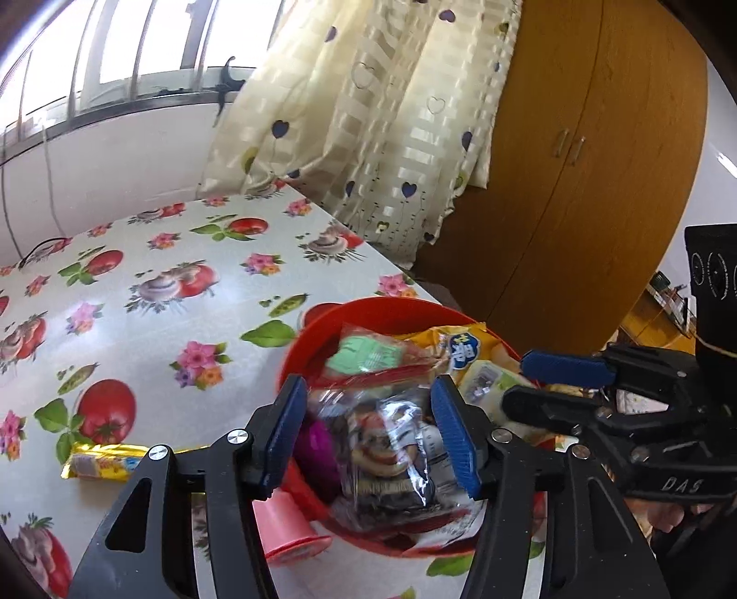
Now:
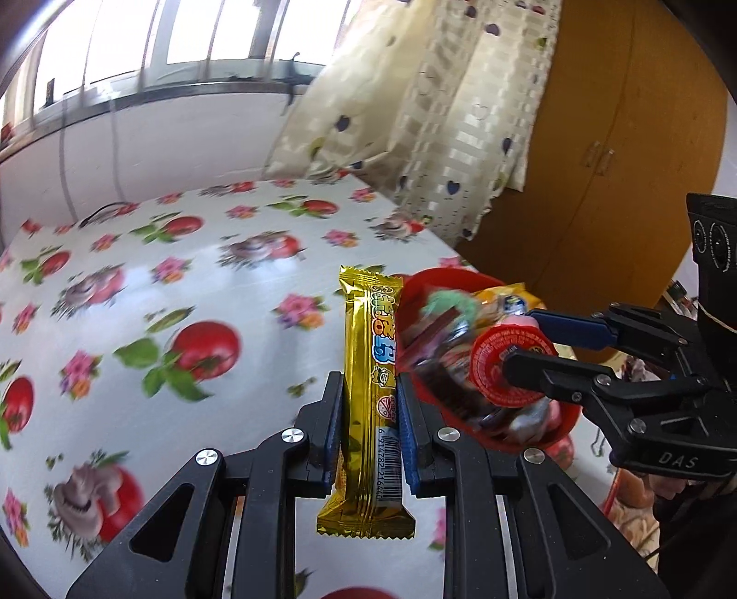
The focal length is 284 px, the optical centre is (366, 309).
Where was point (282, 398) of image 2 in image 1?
hidden
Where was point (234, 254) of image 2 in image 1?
[142, 295]
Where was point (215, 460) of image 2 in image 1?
on the gripper
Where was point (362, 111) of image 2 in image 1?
[301, 113]
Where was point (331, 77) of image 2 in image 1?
[260, 79]
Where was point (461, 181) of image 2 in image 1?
[417, 182]
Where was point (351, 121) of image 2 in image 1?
[290, 126]
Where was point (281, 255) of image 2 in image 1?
[190, 292]
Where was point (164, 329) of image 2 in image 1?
[72, 389]
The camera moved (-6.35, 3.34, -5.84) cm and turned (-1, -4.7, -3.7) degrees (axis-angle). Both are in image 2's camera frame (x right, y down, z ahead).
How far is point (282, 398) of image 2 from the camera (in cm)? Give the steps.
Same point in image 1: hidden, so can't triangulate
Depth ≈ 20.9 cm
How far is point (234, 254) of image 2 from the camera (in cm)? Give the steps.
Same point in image 1: (142, 295)
Lens distortion: too large to triangulate
Depth ≈ 32.9 cm
